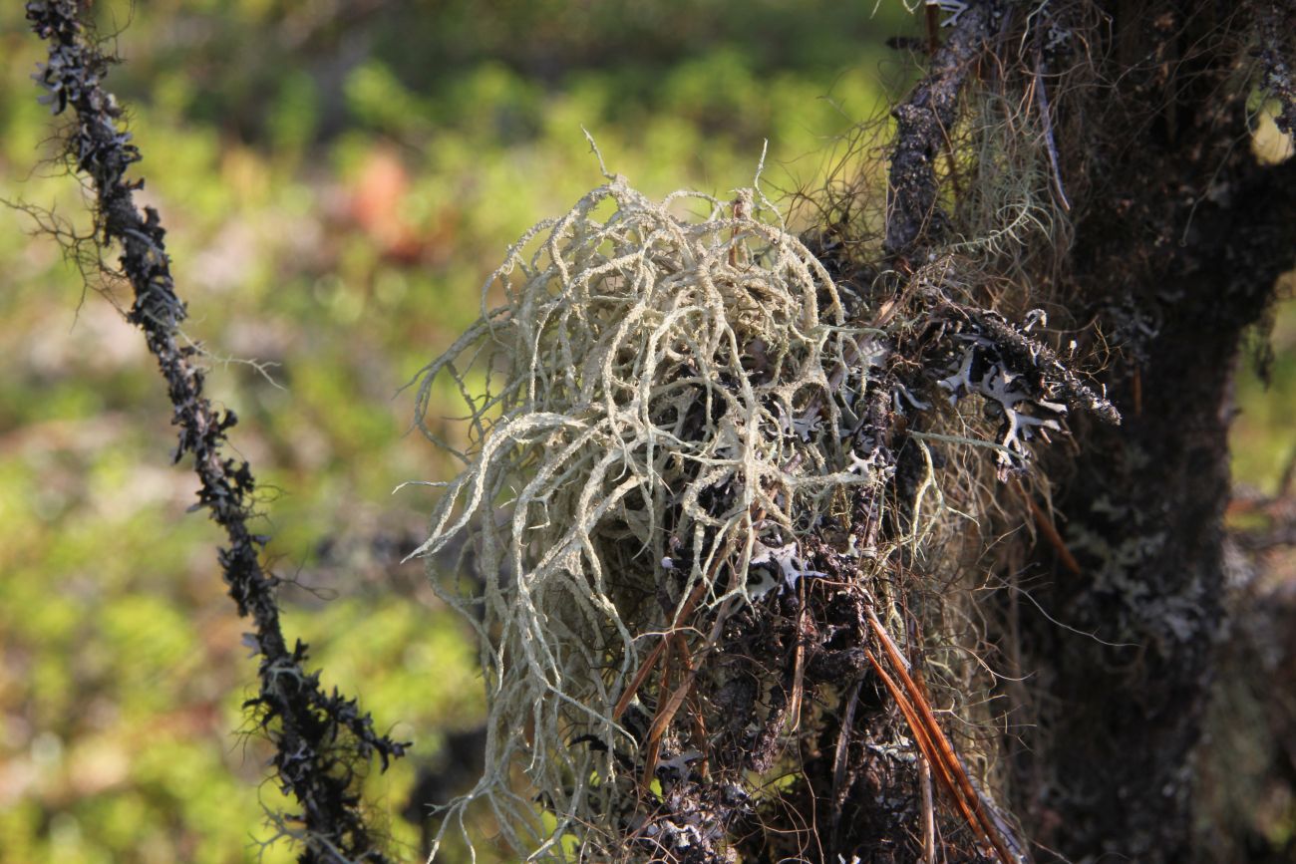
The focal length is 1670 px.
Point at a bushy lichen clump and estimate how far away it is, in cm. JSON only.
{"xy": [636, 461], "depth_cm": 28.7}
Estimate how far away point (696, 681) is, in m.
0.292
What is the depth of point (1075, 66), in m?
0.321
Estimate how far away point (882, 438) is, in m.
0.288
